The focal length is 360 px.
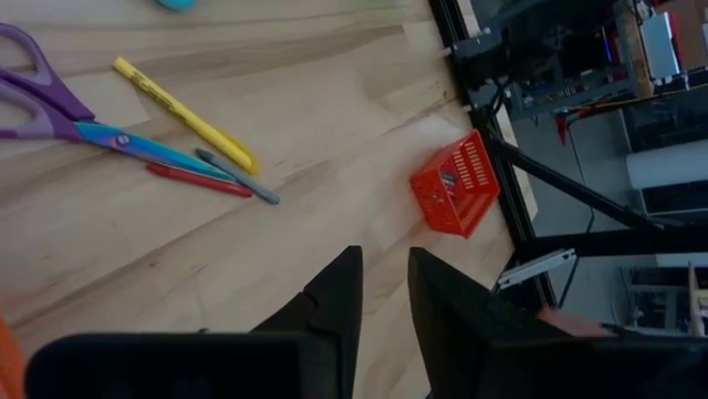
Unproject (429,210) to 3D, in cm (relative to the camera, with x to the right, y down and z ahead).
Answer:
(10.5, 1.0, 51.2)

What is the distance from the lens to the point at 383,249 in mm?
456

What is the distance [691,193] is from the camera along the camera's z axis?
14.595ft

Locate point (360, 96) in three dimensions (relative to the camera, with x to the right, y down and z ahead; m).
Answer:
(0.005, -0.138, 0.466)

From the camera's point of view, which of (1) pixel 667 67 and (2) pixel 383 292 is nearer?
(2) pixel 383 292

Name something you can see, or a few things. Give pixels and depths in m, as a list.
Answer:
- yellow stick (183,114): 0.295 m

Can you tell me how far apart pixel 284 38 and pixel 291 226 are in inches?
8.13

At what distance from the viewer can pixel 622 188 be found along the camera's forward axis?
496.9cm

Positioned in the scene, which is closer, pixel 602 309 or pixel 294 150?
pixel 294 150

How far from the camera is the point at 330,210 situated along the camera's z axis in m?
0.402

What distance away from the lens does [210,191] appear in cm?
30.9

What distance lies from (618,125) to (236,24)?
6137 mm

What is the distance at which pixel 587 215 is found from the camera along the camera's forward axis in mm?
4240

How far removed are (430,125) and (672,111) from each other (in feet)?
18.186

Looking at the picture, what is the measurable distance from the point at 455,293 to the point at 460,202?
53.8cm

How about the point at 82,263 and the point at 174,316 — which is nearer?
the point at 82,263

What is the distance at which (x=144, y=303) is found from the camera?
0.262m

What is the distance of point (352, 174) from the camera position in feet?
1.425
